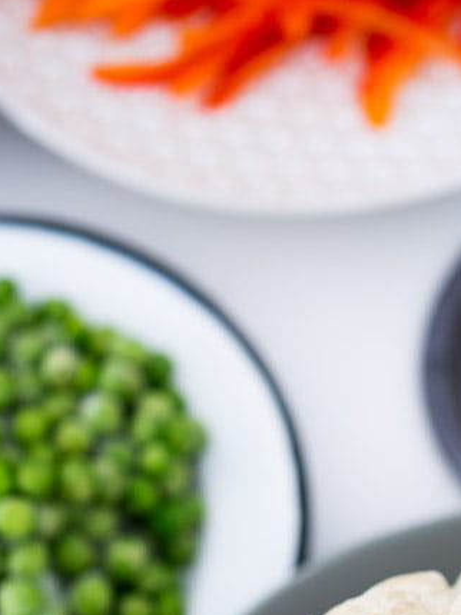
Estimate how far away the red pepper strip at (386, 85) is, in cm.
88.9
